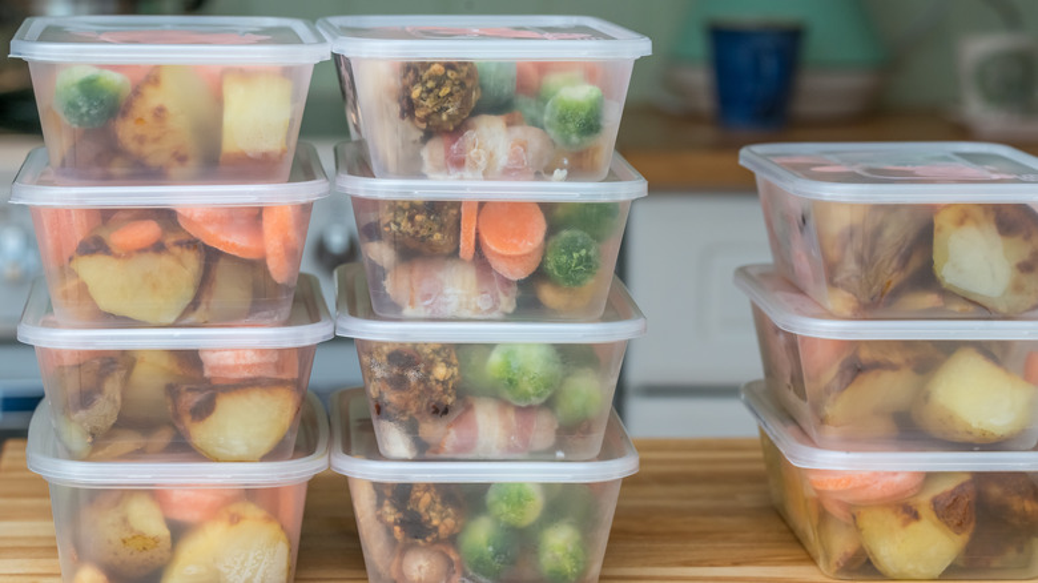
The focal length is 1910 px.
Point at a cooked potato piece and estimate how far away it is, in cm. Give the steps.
Location: (974, 401)
Opposite edges: (916, 399), (1034, 402)
Size in the image = √((1034 − 916)² + (402 − 399)²) = 118 px
Real size ≈ 4.9 cm
Distance from the camera = focal length × real size ÷ size in the image = 1910 × 4.9 ÷ 118 = 79.3 cm
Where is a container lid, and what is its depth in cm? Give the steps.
Location: (482, 39)
Opposite edges: (317, 25), (650, 41)
Size in the image = √((650 − 317)² + (41 − 25)²) = 333 px
Real size ≈ 13.8 cm
Distance from the camera = focal length × real size ÷ size in the image = 1910 × 13.8 ÷ 333 = 79.2 cm
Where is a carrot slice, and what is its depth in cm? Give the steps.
Location: (226, 229)
Opposite edges: (177, 213), (262, 240)
Size in the image = √((262 − 177)² + (240 − 213)²) = 89 px
Real size ≈ 3.6 cm
Distance from the camera = focal length × real size ÷ size in the image = 1910 × 3.6 ÷ 89 = 77.3 cm
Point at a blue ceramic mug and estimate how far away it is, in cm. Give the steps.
Location: (755, 72)
Opposite edges: (749, 128), (759, 21)
Size in the image = √((759 − 749)² + (128 − 21)²) = 107 px
Real size ≈ 8.1 cm
Distance from the camera = focal length × real size ÷ size in the image = 1910 × 8.1 ÷ 107 = 144.6 cm
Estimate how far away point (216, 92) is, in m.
0.765
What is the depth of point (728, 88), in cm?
145.6
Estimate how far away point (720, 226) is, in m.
1.375
